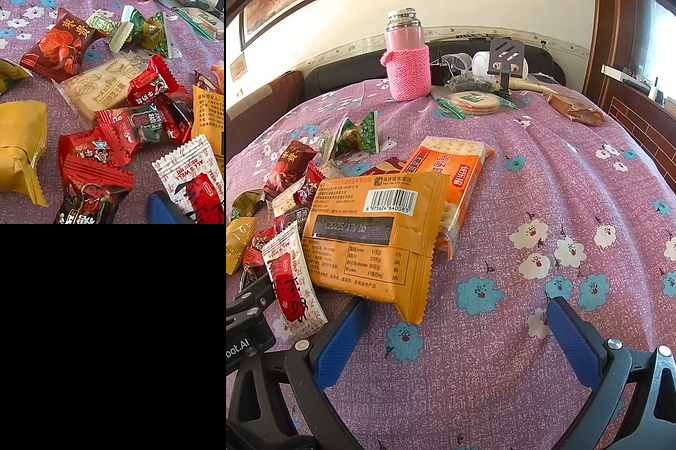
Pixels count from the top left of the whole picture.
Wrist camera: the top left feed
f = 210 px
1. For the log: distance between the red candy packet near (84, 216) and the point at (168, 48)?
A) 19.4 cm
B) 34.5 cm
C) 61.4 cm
A
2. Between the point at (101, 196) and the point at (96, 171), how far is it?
1.4 cm
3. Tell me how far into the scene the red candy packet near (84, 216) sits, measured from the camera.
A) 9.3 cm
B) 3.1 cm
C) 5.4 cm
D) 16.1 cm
A
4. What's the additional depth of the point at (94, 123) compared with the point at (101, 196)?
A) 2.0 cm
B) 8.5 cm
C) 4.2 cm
C
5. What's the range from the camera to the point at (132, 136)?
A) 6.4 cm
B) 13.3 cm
B
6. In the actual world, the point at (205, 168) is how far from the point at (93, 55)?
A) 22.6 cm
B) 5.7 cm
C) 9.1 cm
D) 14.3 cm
D
